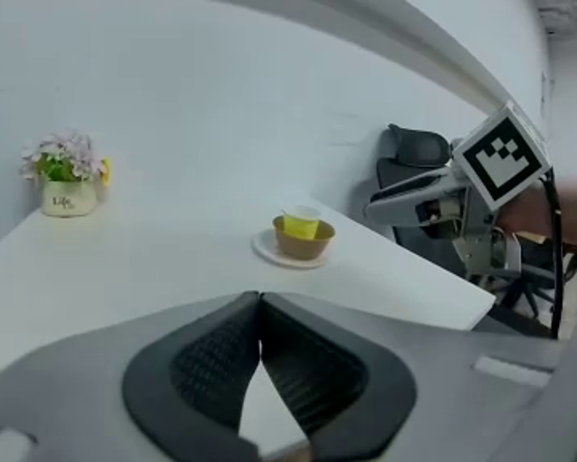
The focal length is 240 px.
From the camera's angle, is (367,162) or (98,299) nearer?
(98,299)

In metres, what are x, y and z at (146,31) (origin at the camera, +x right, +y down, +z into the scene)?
(-0.338, -0.471, 0.392)

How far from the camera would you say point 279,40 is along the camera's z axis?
556mm

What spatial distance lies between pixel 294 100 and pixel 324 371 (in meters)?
0.727

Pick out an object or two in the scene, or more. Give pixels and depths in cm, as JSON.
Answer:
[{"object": "brown bowl", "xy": [303, 238], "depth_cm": 40.9}, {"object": "flower pot", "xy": [68, 194], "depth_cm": 38.3}]

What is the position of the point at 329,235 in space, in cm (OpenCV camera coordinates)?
(7.4, 0.8, 44.4)

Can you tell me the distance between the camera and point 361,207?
3.261 ft

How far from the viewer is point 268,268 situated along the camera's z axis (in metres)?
0.402

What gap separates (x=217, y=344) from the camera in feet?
0.273

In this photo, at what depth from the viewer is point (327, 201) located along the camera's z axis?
888mm

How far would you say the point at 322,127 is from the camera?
2.458 feet

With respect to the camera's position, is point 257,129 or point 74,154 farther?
point 257,129

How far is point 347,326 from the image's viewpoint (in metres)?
0.086

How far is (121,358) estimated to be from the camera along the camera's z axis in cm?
5.8

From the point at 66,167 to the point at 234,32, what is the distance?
533mm

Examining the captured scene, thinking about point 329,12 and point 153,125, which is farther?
point 329,12

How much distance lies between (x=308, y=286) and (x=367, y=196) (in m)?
0.719

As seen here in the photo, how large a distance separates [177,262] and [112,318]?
0.475 ft
